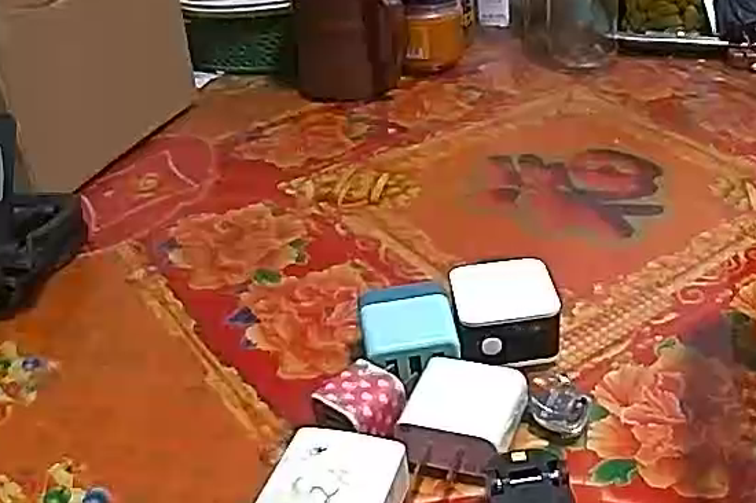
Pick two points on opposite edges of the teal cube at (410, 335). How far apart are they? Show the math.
True size ≈ 4.2 cm
Opposite edges: (363, 342), (457, 329)
Apparent size = √((457 − 363)² + (342 − 329)²) = 95 px
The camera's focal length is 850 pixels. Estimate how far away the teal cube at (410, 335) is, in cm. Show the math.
Depth = focal length × true size / apparent size = 850 × 4.2 / 95 = 37.6 cm
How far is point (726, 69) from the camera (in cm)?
71.4
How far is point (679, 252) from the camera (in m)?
0.473
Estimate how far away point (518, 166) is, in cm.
56.3
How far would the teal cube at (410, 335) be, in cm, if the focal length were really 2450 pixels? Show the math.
Depth = focal length × true size / apparent size = 2450 × 4.2 / 95 = 108.3 cm
